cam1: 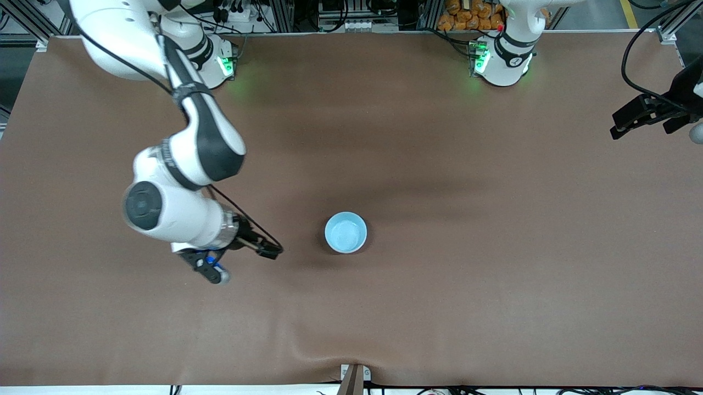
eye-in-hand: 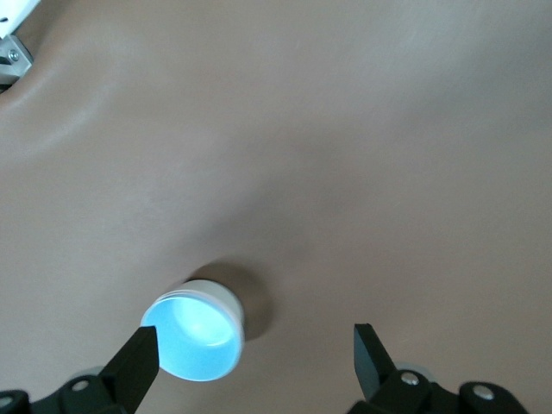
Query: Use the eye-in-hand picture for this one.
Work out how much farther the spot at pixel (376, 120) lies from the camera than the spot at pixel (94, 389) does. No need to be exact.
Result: 24 centimetres
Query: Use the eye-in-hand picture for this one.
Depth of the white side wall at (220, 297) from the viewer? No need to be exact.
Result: 38 centimetres
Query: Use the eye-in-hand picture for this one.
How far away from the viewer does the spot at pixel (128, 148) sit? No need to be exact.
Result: 39 centimetres
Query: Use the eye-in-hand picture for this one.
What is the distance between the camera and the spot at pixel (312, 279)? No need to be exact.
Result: 41 centimetres
